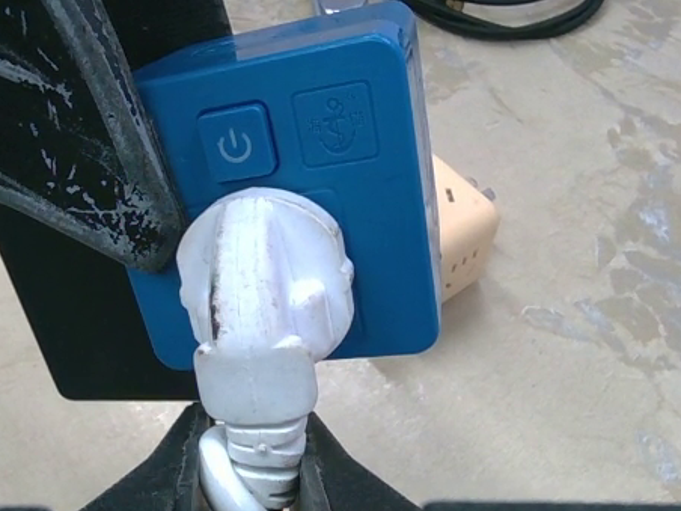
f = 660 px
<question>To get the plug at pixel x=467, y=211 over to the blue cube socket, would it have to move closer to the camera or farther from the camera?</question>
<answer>closer</answer>
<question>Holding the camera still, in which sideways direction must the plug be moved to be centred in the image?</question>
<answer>left</answer>
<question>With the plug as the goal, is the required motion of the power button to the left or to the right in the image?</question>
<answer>right</answer>
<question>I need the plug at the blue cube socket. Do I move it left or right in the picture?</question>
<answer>left</answer>
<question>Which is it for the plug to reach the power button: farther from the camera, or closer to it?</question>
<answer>closer</answer>
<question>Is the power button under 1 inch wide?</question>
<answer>yes</answer>
